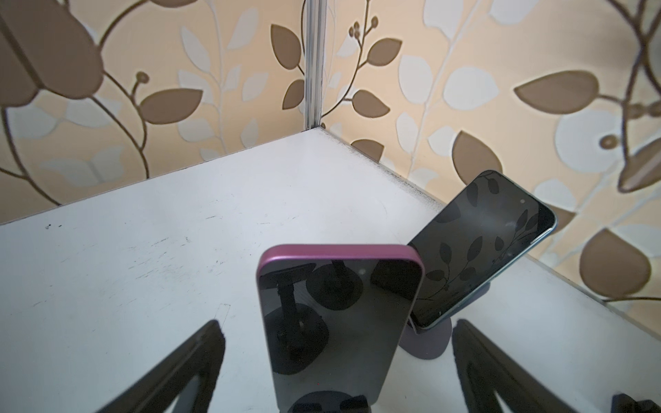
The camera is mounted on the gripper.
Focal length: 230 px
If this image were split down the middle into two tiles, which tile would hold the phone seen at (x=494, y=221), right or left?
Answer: right
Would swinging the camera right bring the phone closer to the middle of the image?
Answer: yes
